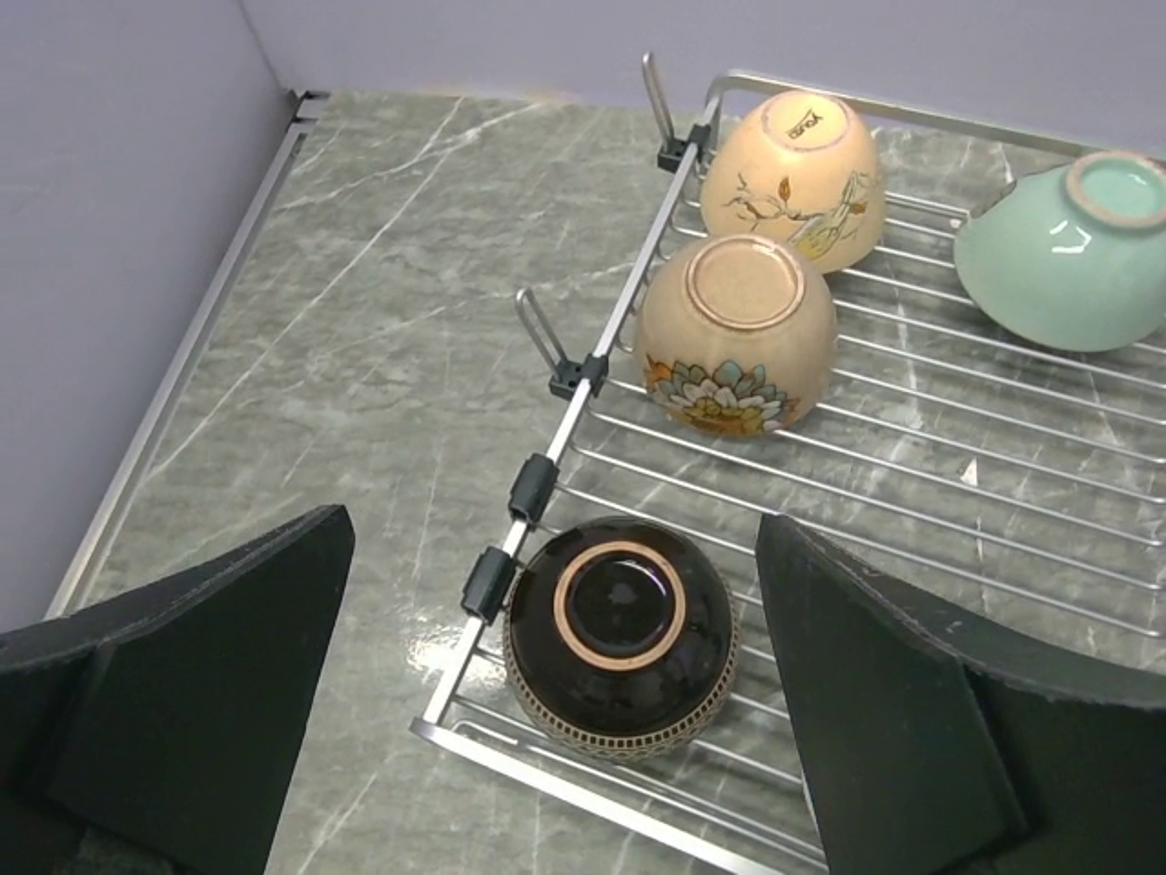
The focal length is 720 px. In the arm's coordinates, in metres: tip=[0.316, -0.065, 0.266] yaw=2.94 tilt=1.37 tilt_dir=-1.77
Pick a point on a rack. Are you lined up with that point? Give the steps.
Rack: at (981, 463)
Where the gripper would land if lowered vertically: (577, 666)
Error right in the picture ≈ 0.232 m
Error up in the picture ≈ 0.133 m
Picture right, in the arm's axes = (cos(yaw), sin(yaw)) = (cos(2.94), sin(2.94)) = (-0.980, 0.200)
Picture up, in the arm's axes = (-sin(yaw), cos(yaw)) = (-0.200, -0.980)
Move = error right × picture right + error up × picture up = 0.232 × (-0.980, 0.200) + 0.133 × (-0.200, -0.980) = (-0.254, -0.084) m
New position = tip + move = (0.316, -0.065) + (-0.254, -0.084) = (0.062, -0.149) m
Distance to move = √((-0.254)² + (-0.084)²) = 0.268 m
Lined up (within 0.02 m)? 0.268 ≥ 0.02, so no
